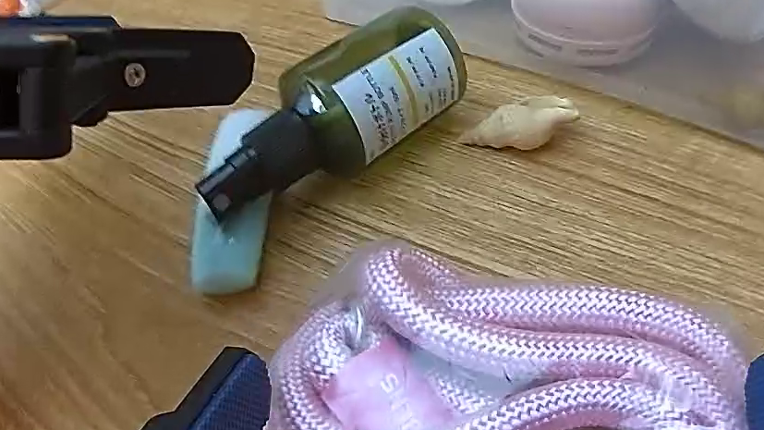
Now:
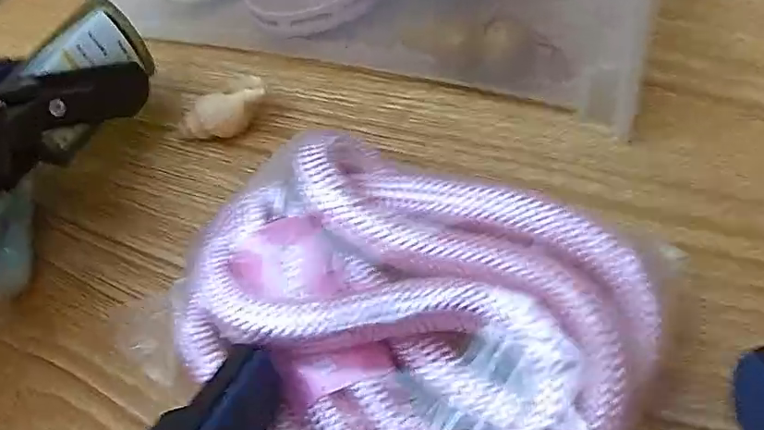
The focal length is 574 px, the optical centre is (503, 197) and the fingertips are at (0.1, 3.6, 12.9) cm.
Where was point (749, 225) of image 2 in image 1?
out of view
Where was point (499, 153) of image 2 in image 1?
out of view
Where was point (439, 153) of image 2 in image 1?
[735, 197]
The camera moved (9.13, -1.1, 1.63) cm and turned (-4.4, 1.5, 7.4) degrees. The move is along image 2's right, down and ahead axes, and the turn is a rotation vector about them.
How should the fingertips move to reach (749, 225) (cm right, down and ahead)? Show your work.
In image 1: out of view, so can't triangulate
Estimated depth: about 14.6 cm
Right of the camera: about 6.7 cm
Down from the camera: about 0.8 cm
Offset = (right, down, depth) - fingertips = (6.7, 0.8, 14.6) - (0.1, 3.6, 12.9) = (6.6, -2.8, 1.7) cm
Is that point where the fingertips would close? no
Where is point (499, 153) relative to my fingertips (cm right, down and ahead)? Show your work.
In image 1: out of view, so can't triangulate
Estimated depth: about 16.7 cm
Right of the camera = (x - centre x) * depth / focal length = (499 - 503) * 16.7 / 574 = -0.1 cm
Down from the camera = (y - centre y) * depth / focal length = (153 - 197) * 16.7 / 574 = -1.3 cm
Offset = (right, down, depth) - fingertips = (-0.1, -1.3, 16.7) - (0.1, 3.6, 12.9) = (-0.2, -4.9, 3.8) cm
Is that point where the fingertips would close? no
